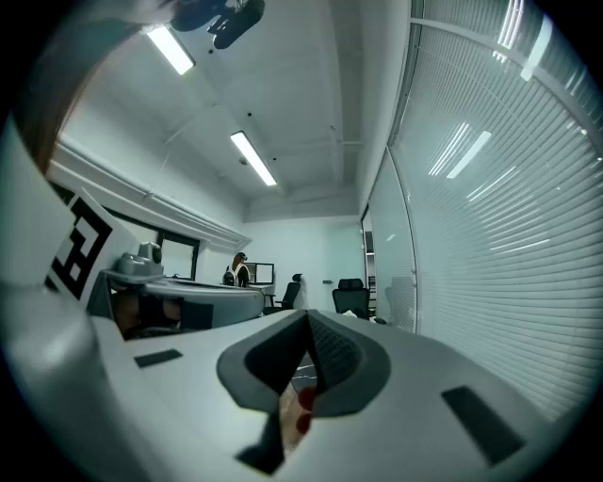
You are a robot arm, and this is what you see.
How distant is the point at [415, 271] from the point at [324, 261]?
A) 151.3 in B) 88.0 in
B
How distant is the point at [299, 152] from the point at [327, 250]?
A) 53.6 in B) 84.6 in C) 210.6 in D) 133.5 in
B
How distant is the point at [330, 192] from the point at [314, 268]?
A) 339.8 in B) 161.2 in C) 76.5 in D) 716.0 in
C
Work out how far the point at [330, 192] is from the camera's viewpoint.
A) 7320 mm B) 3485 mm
B
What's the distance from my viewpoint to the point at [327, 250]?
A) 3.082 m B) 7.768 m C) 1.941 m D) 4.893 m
A
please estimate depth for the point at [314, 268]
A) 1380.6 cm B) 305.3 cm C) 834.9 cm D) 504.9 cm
B
